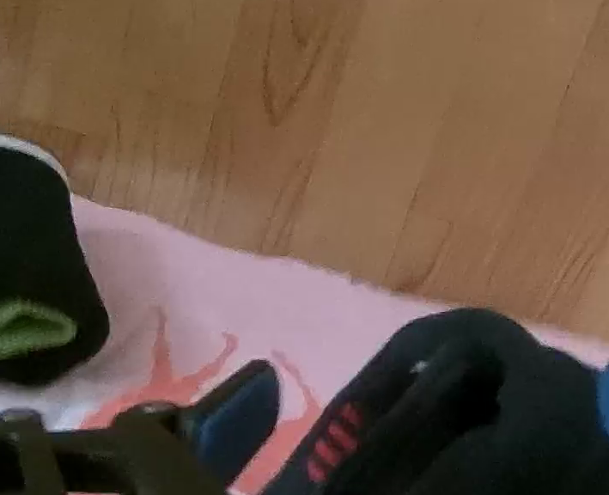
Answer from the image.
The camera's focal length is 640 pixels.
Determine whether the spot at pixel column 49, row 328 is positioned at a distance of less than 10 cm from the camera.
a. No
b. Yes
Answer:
a
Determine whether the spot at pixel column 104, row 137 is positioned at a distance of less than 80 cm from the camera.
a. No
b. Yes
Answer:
b
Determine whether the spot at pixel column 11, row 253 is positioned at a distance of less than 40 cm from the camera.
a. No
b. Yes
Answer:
b
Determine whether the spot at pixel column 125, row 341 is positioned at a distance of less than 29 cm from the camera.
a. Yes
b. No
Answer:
b
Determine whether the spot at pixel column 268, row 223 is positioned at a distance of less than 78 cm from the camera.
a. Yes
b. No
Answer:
a
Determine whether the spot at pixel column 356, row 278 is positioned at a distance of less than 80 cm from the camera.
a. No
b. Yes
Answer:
b
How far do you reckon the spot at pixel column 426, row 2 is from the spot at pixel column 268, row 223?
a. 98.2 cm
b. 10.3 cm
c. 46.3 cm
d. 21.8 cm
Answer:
d
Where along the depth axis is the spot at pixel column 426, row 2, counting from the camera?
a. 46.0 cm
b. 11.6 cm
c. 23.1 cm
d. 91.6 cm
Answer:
a
